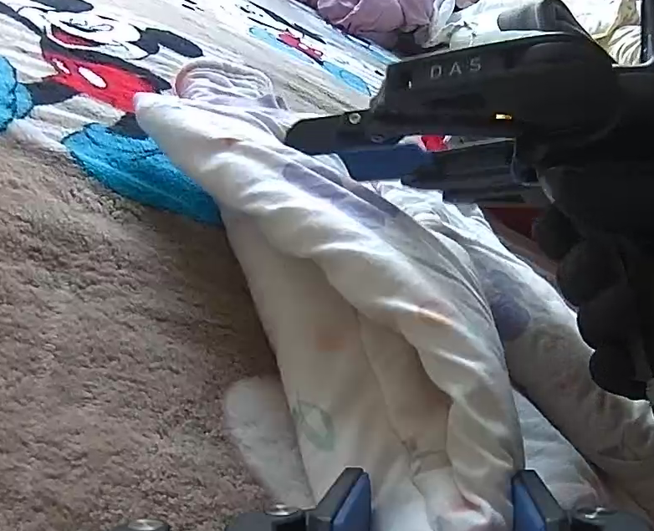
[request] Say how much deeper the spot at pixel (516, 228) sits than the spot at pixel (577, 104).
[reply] 403 mm
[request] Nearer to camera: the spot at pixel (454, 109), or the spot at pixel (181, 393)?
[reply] the spot at pixel (181, 393)
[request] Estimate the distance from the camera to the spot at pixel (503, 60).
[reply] 201 mm
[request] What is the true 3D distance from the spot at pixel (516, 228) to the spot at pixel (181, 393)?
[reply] 483 mm
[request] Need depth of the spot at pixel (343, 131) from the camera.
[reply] 245 mm
